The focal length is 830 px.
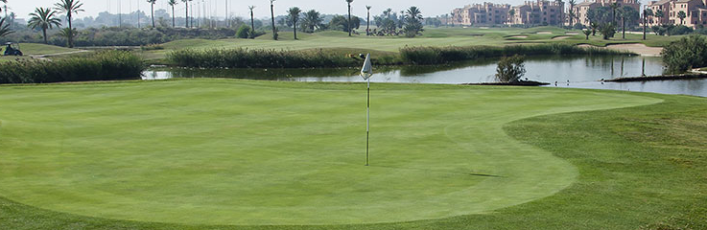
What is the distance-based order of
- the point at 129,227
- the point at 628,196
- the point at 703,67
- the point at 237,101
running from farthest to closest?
the point at 703,67 > the point at 237,101 > the point at 628,196 > the point at 129,227

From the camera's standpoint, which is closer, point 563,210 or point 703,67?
point 563,210

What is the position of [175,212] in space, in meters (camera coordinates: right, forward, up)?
(-2.64, 12.44, -1.45)

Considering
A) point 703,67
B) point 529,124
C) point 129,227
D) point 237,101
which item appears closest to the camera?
point 129,227

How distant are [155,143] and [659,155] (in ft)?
38.3

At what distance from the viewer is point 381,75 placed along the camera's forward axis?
7541 centimetres

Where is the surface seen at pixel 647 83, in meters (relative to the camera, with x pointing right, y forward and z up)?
(22.09, 61.48, 2.35)

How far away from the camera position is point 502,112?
26.2 meters

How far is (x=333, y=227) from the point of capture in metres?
11.6

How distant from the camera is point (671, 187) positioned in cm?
1539

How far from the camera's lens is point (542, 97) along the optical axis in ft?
102

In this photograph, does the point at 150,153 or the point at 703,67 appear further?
the point at 703,67

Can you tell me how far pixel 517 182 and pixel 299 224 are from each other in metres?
5.18

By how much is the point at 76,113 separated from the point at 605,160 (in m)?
15.5

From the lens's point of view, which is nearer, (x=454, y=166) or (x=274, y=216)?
(x=274, y=216)

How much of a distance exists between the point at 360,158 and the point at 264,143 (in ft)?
9.52

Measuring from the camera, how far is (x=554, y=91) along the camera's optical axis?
33.2m

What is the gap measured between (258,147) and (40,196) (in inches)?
226

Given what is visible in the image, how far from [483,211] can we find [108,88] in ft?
75.5

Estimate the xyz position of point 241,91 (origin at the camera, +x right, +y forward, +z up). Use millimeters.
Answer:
(-4087, 30853, 844)

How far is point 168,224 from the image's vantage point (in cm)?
1170

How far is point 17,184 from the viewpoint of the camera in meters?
14.8

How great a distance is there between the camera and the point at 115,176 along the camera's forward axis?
15388mm
